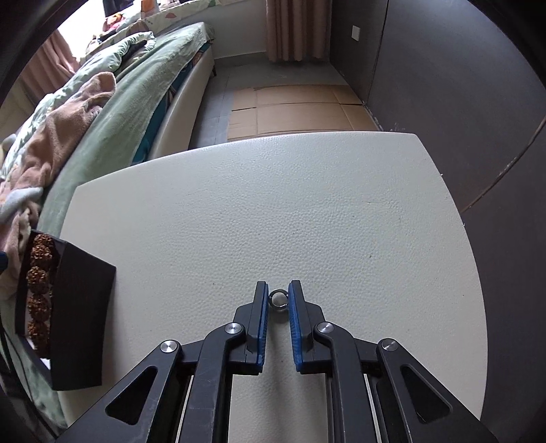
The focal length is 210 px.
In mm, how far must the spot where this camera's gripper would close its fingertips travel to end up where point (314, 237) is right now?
45

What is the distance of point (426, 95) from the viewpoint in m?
0.42

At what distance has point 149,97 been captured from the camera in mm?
381

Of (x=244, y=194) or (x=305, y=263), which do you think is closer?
(x=305, y=263)

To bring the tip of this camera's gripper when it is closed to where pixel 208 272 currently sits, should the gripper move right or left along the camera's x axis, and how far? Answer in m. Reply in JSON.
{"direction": "left", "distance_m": 0.048}

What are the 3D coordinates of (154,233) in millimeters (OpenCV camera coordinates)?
(-100, -1, 152)

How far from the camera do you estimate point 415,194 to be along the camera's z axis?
5.87 inches

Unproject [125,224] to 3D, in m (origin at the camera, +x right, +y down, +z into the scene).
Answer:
(-0.139, -0.009, 0.158)

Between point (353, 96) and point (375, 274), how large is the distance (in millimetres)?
1166

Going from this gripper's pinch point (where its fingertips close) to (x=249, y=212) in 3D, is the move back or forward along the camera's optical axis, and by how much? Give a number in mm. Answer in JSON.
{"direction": "forward", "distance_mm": 25}

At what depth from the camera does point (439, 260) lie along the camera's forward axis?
126 millimetres

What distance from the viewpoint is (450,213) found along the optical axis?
139 mm

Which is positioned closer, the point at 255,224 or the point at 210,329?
the point at 210,329

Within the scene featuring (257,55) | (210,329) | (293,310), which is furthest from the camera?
(257,55)

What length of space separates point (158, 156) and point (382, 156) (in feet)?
1.69

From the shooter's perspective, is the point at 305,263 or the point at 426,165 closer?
the point at 305,263

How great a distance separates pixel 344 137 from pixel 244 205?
0.12 m

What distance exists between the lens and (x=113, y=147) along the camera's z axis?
0.28m

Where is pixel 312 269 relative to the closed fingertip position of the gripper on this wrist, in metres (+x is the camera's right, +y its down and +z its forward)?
(0.022, -0.014, 0.005)

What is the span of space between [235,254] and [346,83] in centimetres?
132.8

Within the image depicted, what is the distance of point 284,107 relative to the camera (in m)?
0.88

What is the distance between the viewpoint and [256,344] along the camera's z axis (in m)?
0.07

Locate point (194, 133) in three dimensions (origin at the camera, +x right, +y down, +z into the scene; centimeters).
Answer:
(-38.2, -47.4, 84.9)

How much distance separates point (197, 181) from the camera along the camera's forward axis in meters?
0.17

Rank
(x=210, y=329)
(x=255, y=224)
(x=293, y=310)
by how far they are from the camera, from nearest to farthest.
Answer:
(x=293, y=310)
(x=210, y=329)
(x=255, y=224)

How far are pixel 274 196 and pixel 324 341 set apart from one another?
0.367 ft

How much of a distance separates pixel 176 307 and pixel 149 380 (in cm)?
8.1
